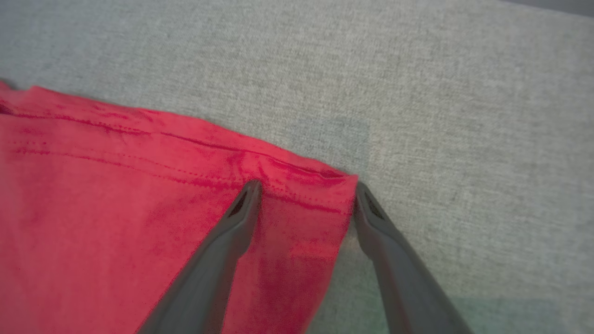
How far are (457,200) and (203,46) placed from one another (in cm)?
16.3

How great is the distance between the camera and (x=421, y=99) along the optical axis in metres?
0.116

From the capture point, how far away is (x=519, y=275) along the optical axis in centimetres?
10.0

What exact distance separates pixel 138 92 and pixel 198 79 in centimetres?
3.9

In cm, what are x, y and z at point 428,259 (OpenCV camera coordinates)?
(6.3, 4.5, 10.7)

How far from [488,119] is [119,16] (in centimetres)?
23.1

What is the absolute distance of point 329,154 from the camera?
0.117 meters

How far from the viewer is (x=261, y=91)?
0.127 metres

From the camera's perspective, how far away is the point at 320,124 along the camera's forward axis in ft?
0.397

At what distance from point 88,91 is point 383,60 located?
18.1 cm

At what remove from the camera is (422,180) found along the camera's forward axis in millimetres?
112

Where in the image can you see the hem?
(297, 181)

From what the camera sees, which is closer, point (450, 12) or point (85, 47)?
point (450, 12)

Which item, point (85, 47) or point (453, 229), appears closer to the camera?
point (453, 229)

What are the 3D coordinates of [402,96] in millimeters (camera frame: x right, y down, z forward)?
(56, -37, 118)

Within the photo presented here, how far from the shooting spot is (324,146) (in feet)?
0.389

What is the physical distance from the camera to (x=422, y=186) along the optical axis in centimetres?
11.1

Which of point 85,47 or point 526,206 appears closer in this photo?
point 526,206
